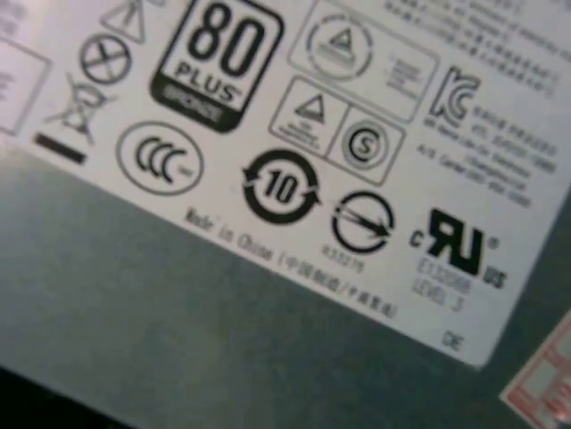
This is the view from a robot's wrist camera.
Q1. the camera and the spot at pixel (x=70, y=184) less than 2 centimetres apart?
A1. No

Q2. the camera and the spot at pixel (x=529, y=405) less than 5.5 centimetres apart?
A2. Yes

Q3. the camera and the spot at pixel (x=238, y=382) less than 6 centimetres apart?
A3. Yes

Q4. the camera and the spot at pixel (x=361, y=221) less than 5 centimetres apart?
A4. Yes

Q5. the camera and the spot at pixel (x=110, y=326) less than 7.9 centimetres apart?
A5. Yes

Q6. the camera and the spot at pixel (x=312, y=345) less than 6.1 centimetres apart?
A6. Yes

